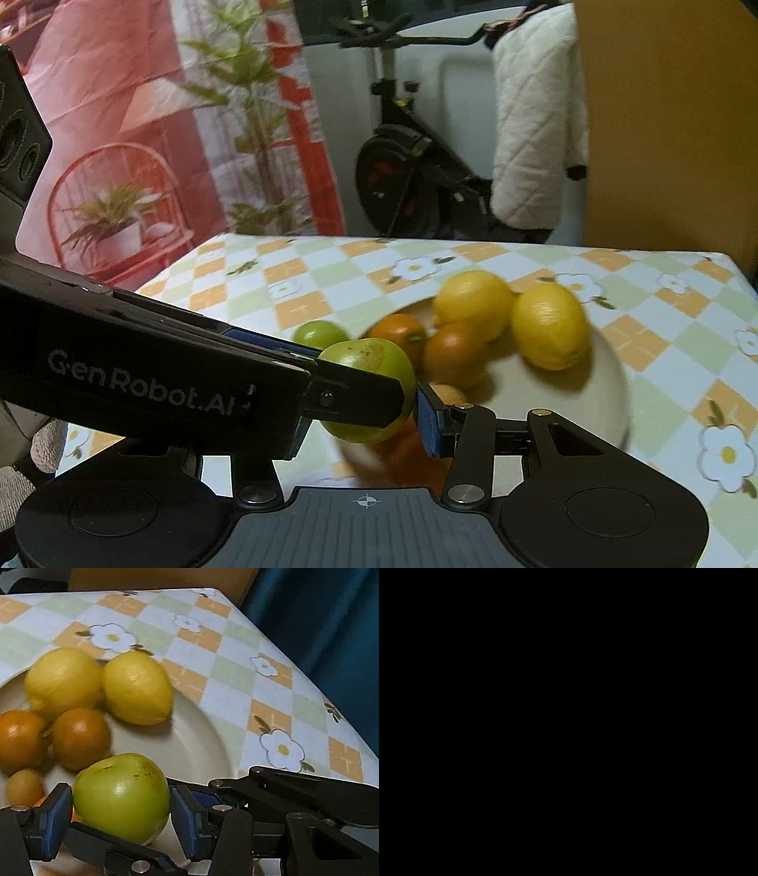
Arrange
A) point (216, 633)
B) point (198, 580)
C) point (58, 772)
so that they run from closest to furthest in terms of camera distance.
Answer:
point (58, 772)
point (216, 633)
point (198, 580)

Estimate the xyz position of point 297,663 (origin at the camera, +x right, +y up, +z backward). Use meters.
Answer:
(0.209, 0.108, -0.660)

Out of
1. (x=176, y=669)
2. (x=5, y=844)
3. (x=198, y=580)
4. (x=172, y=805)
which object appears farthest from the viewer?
(x=198, y=580)

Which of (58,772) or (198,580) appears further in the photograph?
(198,580)

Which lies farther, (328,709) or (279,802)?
(328,709)

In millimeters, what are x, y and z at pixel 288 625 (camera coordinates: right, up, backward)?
(190, 176, -640)

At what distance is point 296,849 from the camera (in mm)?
83

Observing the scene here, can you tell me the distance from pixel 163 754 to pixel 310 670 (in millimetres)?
444

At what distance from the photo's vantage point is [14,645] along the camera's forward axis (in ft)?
1.054

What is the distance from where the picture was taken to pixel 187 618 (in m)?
0.481

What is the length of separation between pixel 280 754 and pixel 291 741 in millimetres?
31

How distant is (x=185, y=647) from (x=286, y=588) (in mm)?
291

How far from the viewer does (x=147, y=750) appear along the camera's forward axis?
0.957ft

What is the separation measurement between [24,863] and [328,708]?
1.526 ft

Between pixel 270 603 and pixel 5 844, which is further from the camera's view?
pixel 270 603

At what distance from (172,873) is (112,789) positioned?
4.8 centimetres

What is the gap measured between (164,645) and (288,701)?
0.168 meters

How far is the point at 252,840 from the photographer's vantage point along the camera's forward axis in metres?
0.094

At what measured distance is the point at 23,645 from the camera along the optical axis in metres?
0.327

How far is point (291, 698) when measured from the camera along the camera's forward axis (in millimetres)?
446

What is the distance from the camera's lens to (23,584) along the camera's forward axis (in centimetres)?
107.7

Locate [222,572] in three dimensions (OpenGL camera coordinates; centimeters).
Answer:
(6.7, 26.4, -60.2)

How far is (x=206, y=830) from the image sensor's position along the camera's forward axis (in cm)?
11.3
